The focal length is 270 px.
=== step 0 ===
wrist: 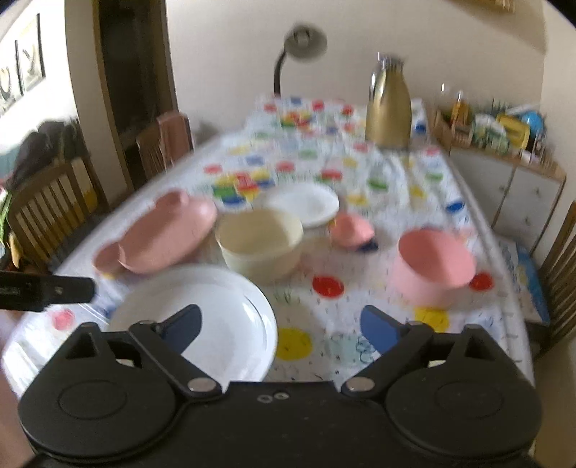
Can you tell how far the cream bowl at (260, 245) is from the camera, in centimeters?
Approx. 40.4 cm
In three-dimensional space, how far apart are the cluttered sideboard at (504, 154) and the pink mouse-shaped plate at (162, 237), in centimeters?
Approx. 111.5 cm
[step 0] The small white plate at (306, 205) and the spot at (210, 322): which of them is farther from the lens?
The small white plate at (306, 205)
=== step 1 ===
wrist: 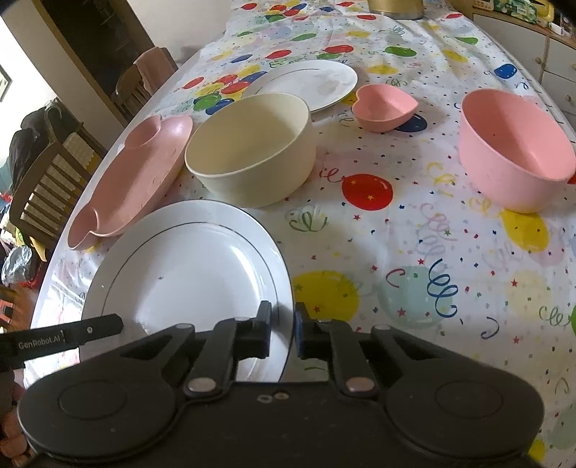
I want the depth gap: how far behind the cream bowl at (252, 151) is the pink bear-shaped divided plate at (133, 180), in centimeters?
Approx. 6.4 cm
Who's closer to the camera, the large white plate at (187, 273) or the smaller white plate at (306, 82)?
The large white plate
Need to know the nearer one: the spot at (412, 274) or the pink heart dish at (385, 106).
The spot at (412, 274)
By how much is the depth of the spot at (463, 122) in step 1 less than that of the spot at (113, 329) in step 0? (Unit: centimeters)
11.3 cm
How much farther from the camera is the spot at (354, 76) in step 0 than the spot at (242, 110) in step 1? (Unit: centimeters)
71.7 cm
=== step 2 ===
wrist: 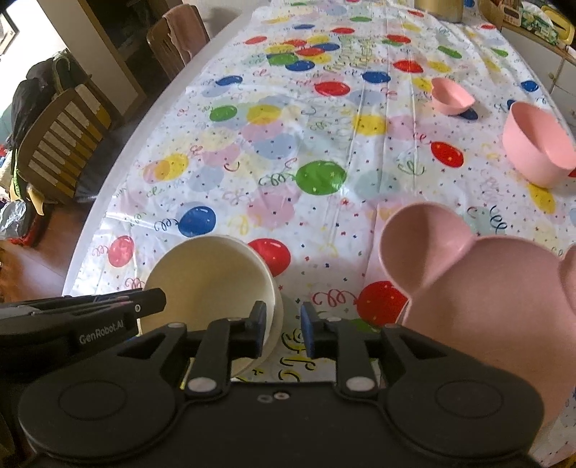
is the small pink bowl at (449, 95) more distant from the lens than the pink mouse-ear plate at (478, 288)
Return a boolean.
True
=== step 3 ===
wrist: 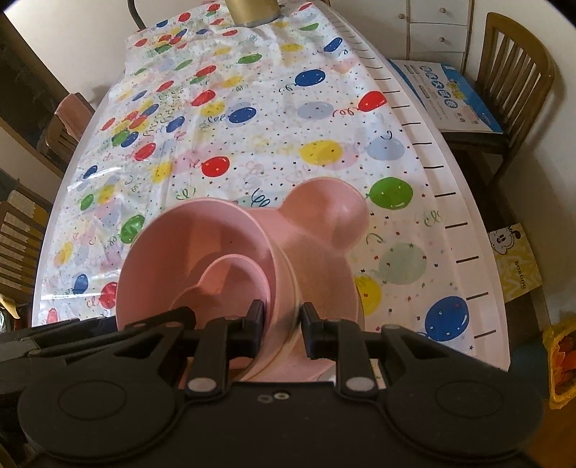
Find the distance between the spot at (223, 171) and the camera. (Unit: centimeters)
Approx. 34.2 cm
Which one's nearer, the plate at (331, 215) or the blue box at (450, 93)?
The plate
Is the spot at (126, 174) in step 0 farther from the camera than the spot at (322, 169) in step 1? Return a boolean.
True
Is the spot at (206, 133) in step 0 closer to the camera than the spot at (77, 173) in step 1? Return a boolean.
False
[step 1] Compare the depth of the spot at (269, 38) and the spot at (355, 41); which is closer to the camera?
The spot at (355, 41)
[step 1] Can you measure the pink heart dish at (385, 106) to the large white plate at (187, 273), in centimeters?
Approx. 25.9 cm
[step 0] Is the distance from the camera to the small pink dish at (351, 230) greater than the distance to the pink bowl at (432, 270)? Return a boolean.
True
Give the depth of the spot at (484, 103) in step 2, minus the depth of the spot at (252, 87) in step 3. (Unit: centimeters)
-13.9 cm
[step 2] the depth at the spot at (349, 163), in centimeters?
Approx. 27.0 cm
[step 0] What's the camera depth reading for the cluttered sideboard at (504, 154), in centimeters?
Approx. 69.7 cm
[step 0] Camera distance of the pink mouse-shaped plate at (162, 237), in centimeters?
Approx. 44.2 cm
